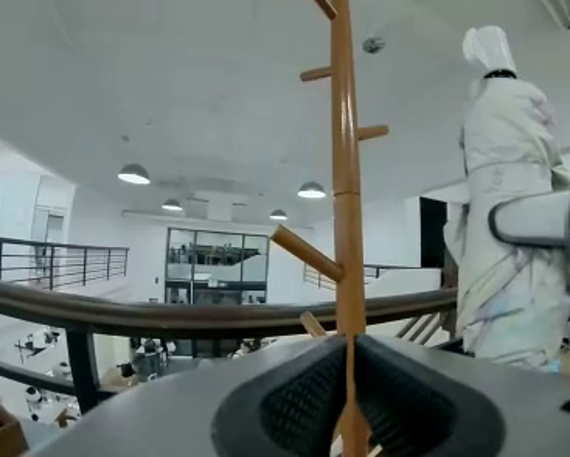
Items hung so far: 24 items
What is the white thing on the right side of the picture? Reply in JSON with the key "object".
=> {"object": "robot arm in a white cover"}
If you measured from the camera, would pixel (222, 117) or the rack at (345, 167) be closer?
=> It's the rack at (345, 167).
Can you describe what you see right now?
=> I see a wooden stand with pegs rising in front of my dark gripper, a white-covered robot arm to the right, and a railing overlooking a bright, open indoor space with hanging lamps.
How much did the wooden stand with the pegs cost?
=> I can't tell what it cost from the photo.
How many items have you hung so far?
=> 24 items
